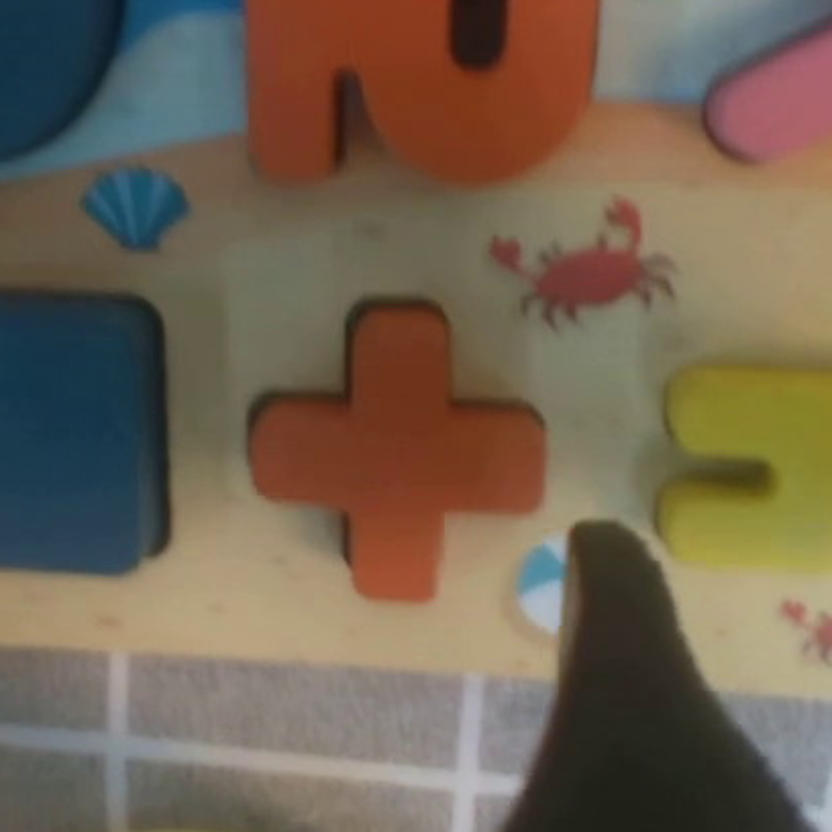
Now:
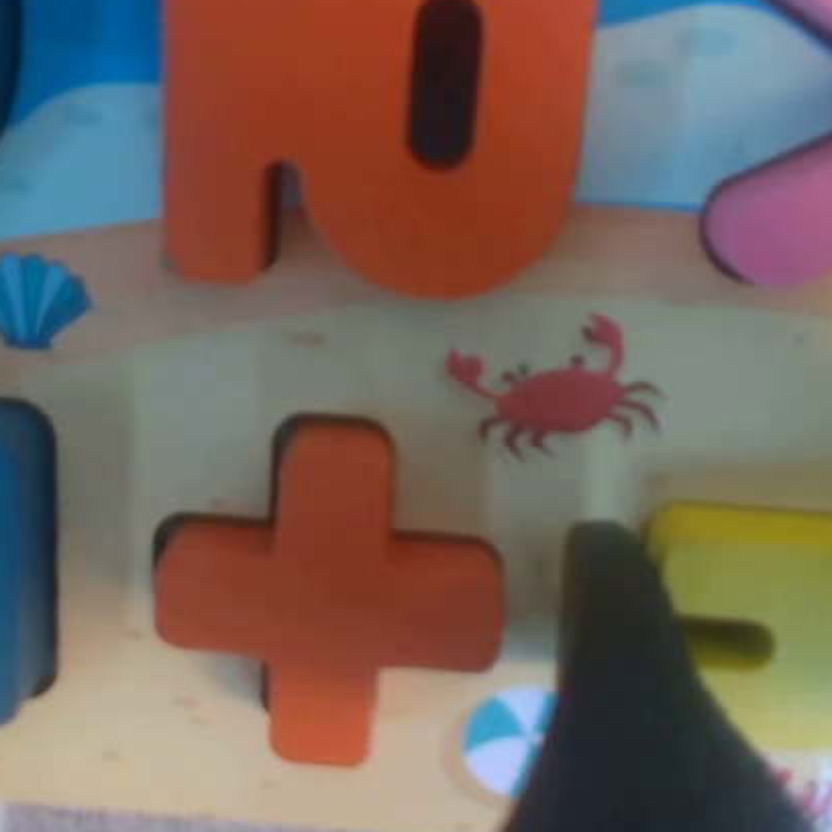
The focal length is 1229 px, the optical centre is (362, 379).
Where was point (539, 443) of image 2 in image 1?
[571, 316]
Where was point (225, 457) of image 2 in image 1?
[304, 337]
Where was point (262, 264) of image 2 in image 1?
[332, 163]
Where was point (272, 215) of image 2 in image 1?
[338, 121]
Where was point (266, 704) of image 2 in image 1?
[347, 557]
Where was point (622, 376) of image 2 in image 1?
[642, 252]
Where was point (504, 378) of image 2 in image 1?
[540, 259]
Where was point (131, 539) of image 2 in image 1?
[229, 416]
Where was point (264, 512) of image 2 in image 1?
[340, 386]
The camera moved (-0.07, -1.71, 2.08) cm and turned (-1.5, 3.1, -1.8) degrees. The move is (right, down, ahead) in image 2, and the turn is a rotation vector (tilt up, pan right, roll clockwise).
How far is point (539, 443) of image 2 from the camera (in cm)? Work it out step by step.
Same point in image 1: (571, 316)
Lens distortion: small
Without the rotation = (571, 316) rotated by (1.5, -3.1, 1.8) degrees = (506, 290)
Parallax in y = 290 - 443 = -153 px
Pixels from centre = 290 - 379 = -89 px
Depth = (focal length * move down - pixels from centre * move ahead) / parallax = (1229 * (-1.71) - (-89) * 2.08) / (-153) = (-2101.59 - (-185.12)) / (-153) = -1916.47 / (-153) = 12.5 cm
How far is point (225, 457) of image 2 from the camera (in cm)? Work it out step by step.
Same point in image 1: (304, 337)
Lens distortion: small
Without the rotation = (304, 337) rotated by (1.5, -3.1, 1.8) degrees = (239, 302)
Parallax in y = 302 - 457 = -155 px
Pixels from centre = 302 - 379 = -77 px
Depth = (focal length * move down - pixels from centre * move ahead) / parallax = (1229 * (-1.71) - (-77) * 2.08) / (-155) = (-2101.59 - (-160.16)) / (-155) = -1941.43 / (-155) = 12.5 cm
